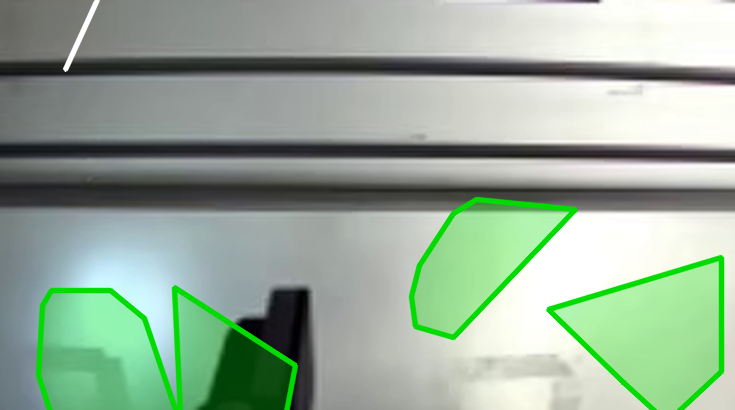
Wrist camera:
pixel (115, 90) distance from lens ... 48.9 cm
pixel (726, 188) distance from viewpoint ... 53.0 cm
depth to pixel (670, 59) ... 48.5 cm
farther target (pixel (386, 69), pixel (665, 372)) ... pixel (665, 372)
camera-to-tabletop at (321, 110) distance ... 49.9 cm
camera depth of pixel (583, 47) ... 48.1 cm
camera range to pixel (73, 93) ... 49.0 cm
